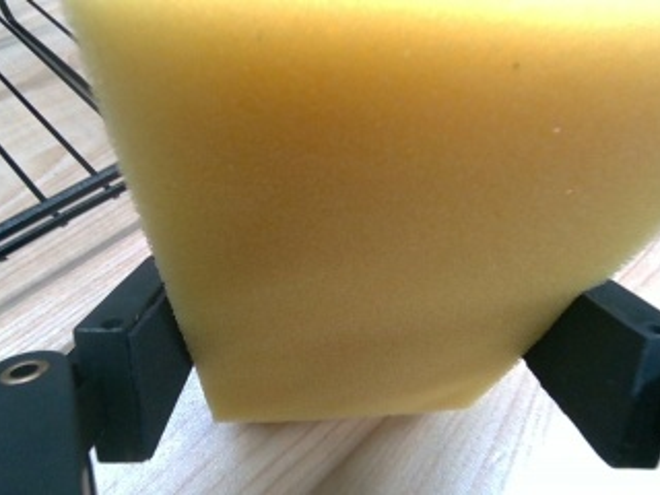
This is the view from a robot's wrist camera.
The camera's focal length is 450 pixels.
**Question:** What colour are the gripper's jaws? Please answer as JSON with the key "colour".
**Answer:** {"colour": "black"}

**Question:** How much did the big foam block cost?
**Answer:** Can't tell from the photo.

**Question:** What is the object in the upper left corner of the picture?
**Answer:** Part of a black wire rack or basket.

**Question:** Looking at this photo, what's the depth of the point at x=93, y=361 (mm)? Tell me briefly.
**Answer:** Approximately 64 millimeters.

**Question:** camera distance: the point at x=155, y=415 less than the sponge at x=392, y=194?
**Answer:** nope

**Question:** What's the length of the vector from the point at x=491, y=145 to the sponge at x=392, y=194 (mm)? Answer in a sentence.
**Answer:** I get 10 millimeters.

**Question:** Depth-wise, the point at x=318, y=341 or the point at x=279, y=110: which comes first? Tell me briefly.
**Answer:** The point at x=279, y=110, it seems.

